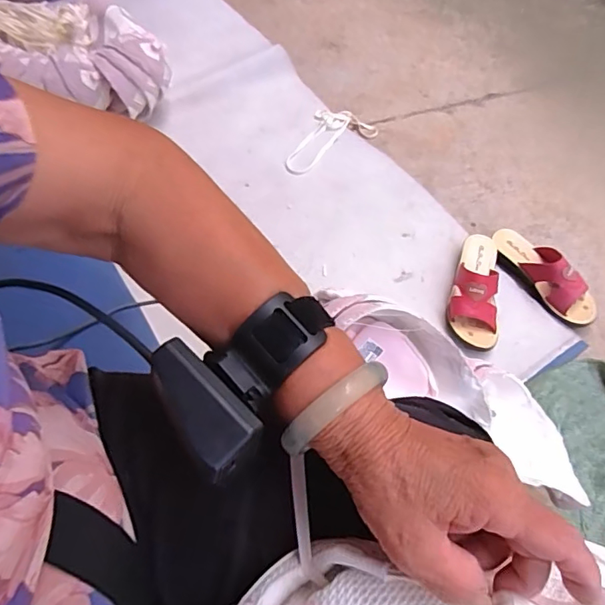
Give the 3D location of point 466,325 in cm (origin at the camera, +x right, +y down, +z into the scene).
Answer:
(28.1, 3.6, 83.2)

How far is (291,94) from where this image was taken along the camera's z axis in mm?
1182

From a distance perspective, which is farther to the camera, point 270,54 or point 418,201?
point 270,54

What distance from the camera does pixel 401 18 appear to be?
140.7 centimetres

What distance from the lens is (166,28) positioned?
137.1cm

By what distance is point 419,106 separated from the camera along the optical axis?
1192 mm

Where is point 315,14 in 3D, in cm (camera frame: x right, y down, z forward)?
(4.3, -84.0, 138.2)

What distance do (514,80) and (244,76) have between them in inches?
28.30

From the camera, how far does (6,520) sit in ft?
0.710

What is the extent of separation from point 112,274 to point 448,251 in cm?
59.2

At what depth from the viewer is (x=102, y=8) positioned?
42.11 inches

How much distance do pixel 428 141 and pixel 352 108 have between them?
202 millimetres

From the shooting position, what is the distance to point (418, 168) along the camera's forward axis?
3.503 feet

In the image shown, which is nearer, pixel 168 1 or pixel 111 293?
pixel 111 293

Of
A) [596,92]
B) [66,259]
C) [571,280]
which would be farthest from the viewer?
[596,92]

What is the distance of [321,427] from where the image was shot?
0.253 metres

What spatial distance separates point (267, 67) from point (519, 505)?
1242 mm

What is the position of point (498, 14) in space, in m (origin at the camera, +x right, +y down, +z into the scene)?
(0.607, -0.894, 1.412)

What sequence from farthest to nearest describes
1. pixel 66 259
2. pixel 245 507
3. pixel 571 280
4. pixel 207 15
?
pixel 207 15
pixel 571 280
pixel 66 259
pixel 245 507

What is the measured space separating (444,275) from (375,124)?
0.443 meters

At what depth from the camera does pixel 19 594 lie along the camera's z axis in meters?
0.233

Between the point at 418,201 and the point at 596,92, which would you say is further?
the point at 596,92
